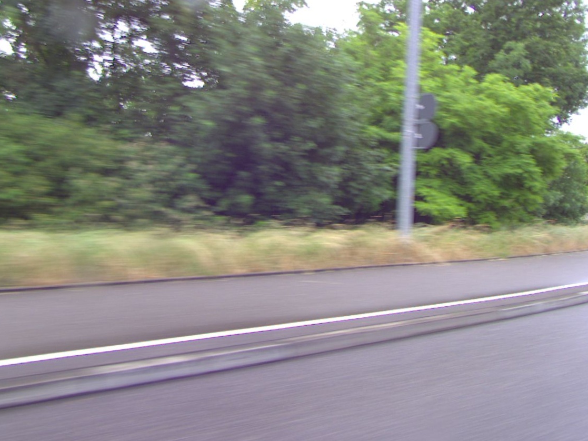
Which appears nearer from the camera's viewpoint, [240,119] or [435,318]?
[435,318]

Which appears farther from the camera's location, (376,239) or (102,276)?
(376,239)

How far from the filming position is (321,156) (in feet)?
45.6

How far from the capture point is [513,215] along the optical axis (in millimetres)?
19747

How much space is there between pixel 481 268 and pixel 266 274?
213 inches

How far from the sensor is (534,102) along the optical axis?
18974 mm

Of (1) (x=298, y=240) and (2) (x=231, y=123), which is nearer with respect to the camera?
(1) (x=298, y=240)

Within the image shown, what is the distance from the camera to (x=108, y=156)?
10.9m

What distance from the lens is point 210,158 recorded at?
38.2ft

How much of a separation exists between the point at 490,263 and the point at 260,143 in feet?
19.8

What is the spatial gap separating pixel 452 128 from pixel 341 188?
4296 mm

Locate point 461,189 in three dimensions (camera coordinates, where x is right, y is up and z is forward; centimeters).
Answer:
(530, 97, 1729)

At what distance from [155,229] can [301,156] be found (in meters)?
4.86

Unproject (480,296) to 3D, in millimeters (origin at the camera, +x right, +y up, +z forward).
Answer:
(2876, -1131, 8459)

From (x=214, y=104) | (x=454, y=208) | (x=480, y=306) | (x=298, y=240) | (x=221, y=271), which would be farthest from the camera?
(x=454, y=208)

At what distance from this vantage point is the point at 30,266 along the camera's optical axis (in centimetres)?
669

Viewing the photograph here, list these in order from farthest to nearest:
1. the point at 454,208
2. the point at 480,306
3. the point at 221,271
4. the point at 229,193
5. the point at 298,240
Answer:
the point at 454,208, the point at 229,193, the point at 298,240, the point at 221,271, the point at 480,306

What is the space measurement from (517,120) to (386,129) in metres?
5.73

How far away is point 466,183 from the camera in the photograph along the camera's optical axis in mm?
17182

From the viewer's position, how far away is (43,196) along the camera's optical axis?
9.68 m

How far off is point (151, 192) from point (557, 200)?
28.4 m

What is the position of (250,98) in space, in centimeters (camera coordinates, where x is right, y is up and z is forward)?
(-92, 249, 1089)

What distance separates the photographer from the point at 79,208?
32.7ft
